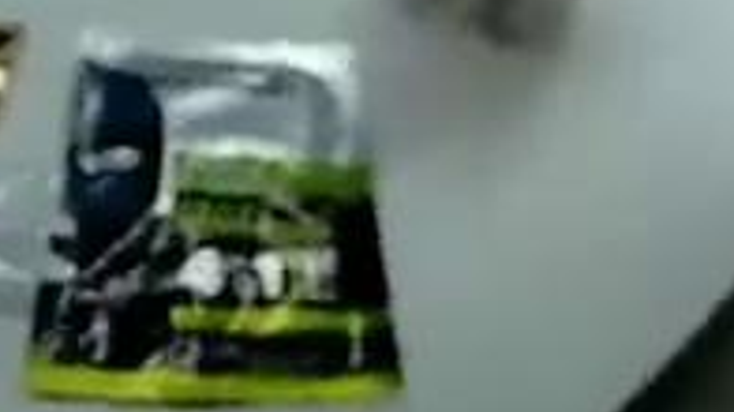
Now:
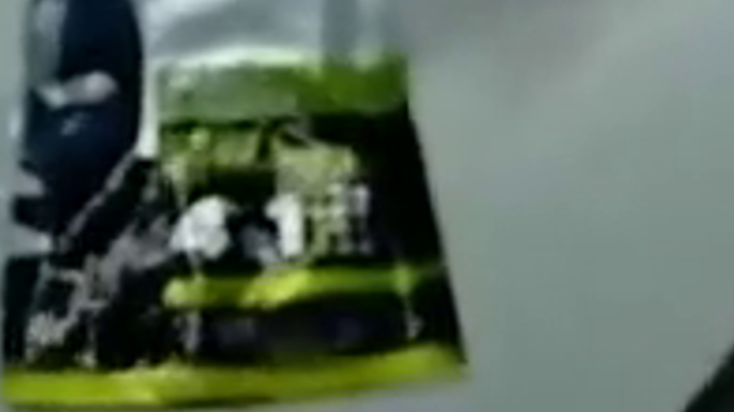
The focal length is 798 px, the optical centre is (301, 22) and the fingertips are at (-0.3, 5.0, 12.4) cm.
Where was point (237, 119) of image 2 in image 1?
[236, 194]
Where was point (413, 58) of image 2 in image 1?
[380, 162]
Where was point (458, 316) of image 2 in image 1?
[399, 354]
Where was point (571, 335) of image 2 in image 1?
[493, 373]
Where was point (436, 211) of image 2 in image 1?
[387, 276]
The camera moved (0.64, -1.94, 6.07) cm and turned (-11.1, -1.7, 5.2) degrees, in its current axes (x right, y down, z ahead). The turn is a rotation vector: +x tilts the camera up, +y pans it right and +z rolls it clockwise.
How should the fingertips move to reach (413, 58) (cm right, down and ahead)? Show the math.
Match in image 1: (380, 162)
Lens distortion: small
With the camera's turn undone = (380, 162) rotated by (11.1, 1.7, -5.2) degrees = (408, -2)
Disparity in y = -2 − 58 = -60 px
Pixels from centre = -2 − 22 = -24 px
Depth = (focal length × move down − pixels from centre × move ahead) ÷ disparity = (798 × (-1.94) − (-24) × 6.07) ÷ (-60) = (-1548.12 − (-145.68)) ÷ (-60) = -1402.44 ÷ (-60) = 23.4 cm
Right of the camera = (x − centre x) × depth ÷ focal length = (413 − 301) × 23.4 ÷ 798 = 3.3 cm
Down from the camera = (y − centre y) × depth ÷ focal length = (58 − 22) × 23.4 ÷ 798 = 1.1 cm
From the fingertips = (right, down, depth) − fingertips = (3.3, 1.1, 23.4) − (-0.3, 5.0, 12.4) = (3.6, -3.9, 11.0) cm
Between the fingers? no
